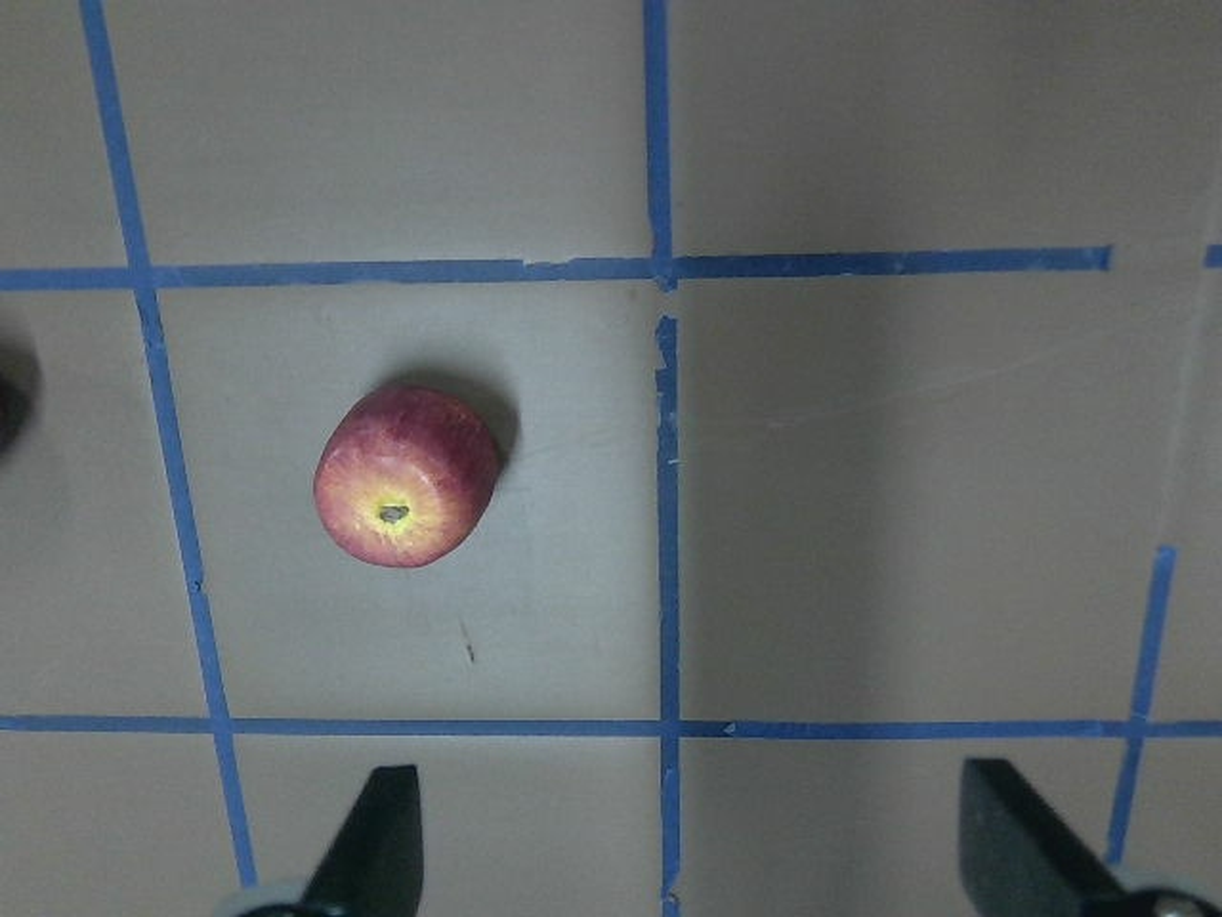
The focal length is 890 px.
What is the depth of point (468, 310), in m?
0.40
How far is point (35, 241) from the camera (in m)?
0.40
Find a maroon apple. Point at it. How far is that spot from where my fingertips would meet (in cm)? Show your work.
Where the fingertips would meet: pixel (684, 779), depth: about 16.0 cm
Maroon apple: pixel (409, 467), depth: about 35.9 cm
Forward = object depth - fingertip depth = 35.9 - 16.0 = 19.9 cm
Right of the fingertips: about -9.6 cm
Down from the fingertips: about -5.5 cm
Straight-line distance = sqrt(forward^2 + right^2 + down^2) = sqrt(19.9^2 + (-9.6)^2 + (-5.5)^2) = 22.8 cm
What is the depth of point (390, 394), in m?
0.39
